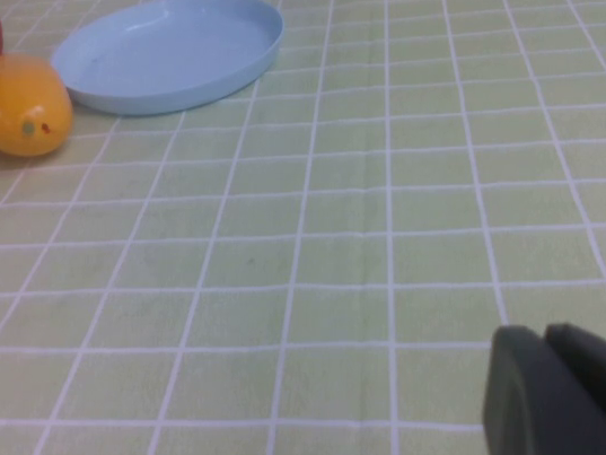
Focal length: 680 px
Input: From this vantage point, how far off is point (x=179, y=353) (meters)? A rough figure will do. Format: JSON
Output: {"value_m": 0.30}
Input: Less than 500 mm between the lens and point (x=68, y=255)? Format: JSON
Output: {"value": true}
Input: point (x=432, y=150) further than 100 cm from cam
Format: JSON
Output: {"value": false}
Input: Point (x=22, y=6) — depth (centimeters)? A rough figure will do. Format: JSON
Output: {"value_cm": 69}
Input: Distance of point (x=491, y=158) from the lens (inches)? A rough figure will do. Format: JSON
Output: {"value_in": 16}
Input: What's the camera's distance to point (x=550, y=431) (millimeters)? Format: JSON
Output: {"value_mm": 83}
